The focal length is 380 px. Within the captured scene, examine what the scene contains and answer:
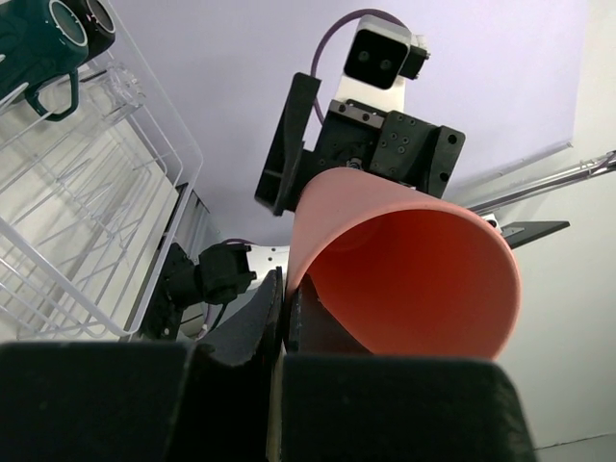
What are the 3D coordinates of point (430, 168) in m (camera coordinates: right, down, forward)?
(0.090, -0.047, 0.272)

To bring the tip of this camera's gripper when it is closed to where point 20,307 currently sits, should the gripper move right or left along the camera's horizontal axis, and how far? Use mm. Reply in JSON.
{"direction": "left", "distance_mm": 288}

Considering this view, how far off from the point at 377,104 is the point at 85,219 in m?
0.42

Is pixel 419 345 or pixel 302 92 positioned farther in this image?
pixel 302 92

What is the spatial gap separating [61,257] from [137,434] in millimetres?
509

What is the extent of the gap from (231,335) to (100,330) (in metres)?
0.47

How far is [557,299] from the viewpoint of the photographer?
130.1cm

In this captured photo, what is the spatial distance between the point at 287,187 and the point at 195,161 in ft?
2.03

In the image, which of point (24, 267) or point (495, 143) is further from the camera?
point (495, 143)

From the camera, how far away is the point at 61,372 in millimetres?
32

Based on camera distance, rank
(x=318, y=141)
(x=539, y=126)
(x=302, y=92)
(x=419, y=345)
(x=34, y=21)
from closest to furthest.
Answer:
(x=419, y=345)
(x=302, y=92)
(x=318, y=141)
(x=34, y=21)
(x=539, y=126)

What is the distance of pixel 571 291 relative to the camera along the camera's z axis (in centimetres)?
127.6

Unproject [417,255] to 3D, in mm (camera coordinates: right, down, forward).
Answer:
(57, 11, 195)

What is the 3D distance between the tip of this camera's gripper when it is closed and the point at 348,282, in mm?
71

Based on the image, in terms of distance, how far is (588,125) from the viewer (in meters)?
0.87

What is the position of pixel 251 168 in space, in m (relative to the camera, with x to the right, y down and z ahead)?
(-0.119, -0.140, 0.820)

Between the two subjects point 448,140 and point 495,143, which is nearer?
point 448,140

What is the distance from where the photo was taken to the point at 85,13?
429 millimetres

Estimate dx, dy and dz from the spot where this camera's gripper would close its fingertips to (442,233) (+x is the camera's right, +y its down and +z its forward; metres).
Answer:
(0.068, -0.018, 0.024)

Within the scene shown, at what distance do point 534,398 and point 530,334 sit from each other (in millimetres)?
532

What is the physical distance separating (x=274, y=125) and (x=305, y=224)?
2.142ft

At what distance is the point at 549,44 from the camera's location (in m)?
0.73

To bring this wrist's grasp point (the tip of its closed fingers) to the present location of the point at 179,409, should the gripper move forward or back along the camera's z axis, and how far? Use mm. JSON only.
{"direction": "back", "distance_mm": 115}

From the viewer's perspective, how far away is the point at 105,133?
612mm

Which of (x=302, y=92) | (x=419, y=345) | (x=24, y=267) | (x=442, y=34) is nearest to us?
(x=419, y=345)

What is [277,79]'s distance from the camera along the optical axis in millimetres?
705

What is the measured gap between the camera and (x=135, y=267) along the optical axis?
559mm
